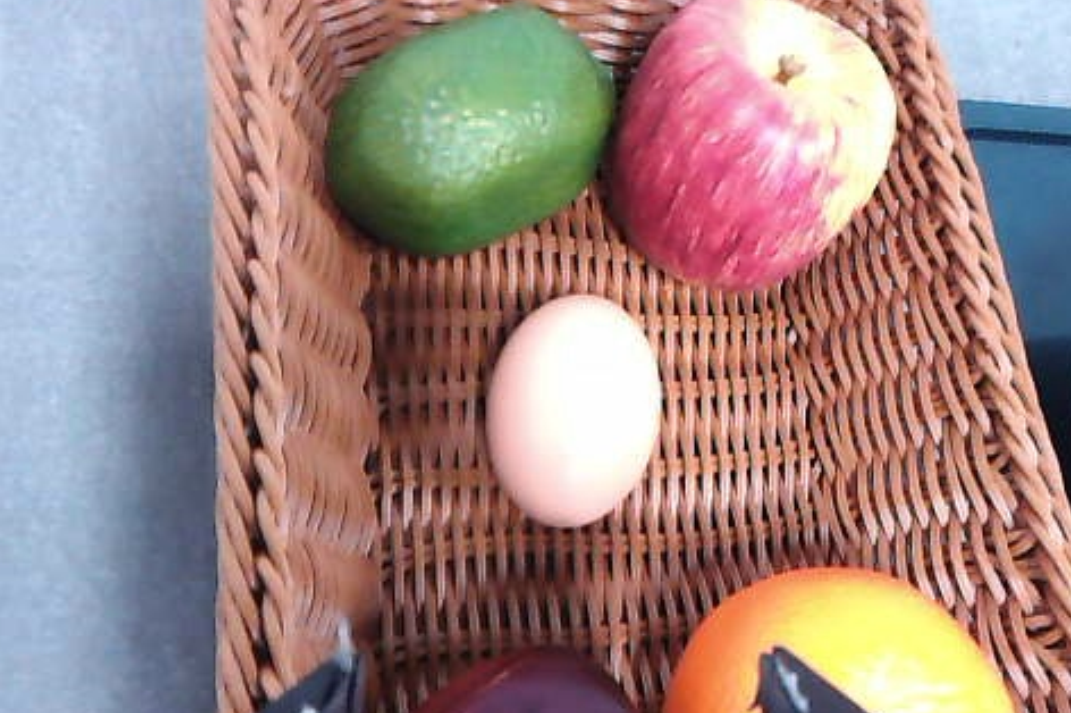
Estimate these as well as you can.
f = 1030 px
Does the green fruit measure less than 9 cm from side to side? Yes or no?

Yes.

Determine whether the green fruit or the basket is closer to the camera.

The green fruit.

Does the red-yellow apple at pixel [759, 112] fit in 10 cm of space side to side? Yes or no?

Yes.

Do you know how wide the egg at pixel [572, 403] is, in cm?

Roughly 4.2 cm.

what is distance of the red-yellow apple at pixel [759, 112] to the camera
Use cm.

Roughly 24.8 cm.

